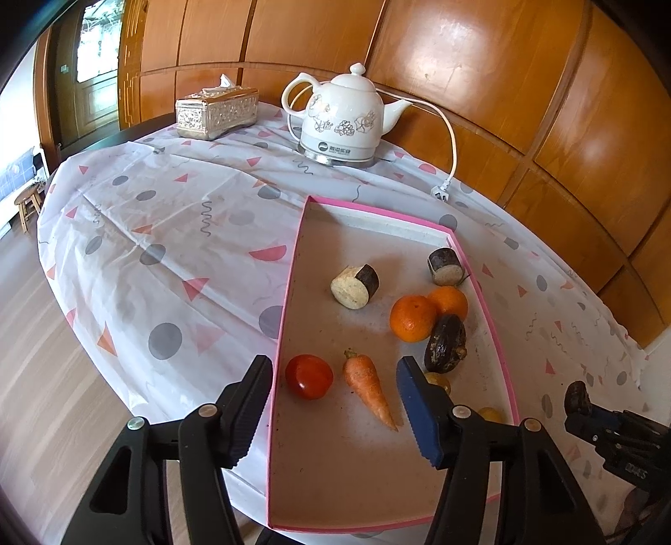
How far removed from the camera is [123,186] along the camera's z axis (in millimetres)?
273

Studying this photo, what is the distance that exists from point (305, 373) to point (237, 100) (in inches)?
21.53

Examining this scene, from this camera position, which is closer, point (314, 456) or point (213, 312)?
point (314, 456)

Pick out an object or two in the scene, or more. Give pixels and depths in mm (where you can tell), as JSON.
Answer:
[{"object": "white kettle", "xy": [348, 115], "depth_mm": 343}, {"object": "red tomato", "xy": [309, 375], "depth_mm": 150}, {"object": "silver tissue box", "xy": [217, 111], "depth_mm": 381}, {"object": "carrot", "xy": [369, 388], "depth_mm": 159}, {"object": "pink-rimmed tray", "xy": [289, 294]}, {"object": "dark brown round fruit", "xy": [446, 344], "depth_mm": 173}]

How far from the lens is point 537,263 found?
0.351 m

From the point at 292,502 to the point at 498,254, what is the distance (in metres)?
0.421

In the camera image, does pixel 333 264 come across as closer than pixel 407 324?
No

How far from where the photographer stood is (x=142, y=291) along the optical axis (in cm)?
18.1

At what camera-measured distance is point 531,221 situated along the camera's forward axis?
0.421 meters

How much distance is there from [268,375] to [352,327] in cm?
11.0

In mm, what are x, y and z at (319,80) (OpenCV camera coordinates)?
(-31, -492, 449)

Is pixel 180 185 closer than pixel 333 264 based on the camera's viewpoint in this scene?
No

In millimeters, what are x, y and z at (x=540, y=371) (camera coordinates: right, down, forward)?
(257, 97, 231)

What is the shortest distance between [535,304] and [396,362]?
0.297 metres

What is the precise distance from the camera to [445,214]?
34.7cm

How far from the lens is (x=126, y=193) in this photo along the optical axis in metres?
0.264

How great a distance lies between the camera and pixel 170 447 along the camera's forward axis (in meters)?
0.058

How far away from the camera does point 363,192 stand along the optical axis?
1.116ft
